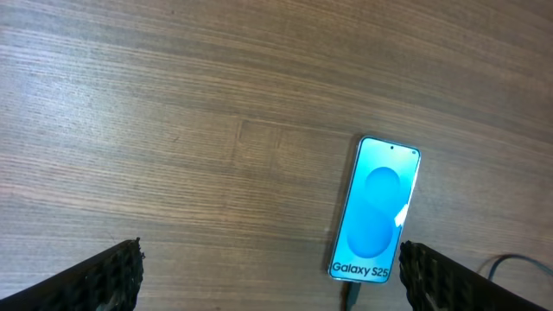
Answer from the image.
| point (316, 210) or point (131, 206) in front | Point (131, 206). |
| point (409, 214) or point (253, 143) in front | Point (253, 143). |
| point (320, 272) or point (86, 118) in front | Point (86, 118). |
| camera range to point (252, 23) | 24.8 cm. |
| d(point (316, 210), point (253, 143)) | 9.1 cm. |
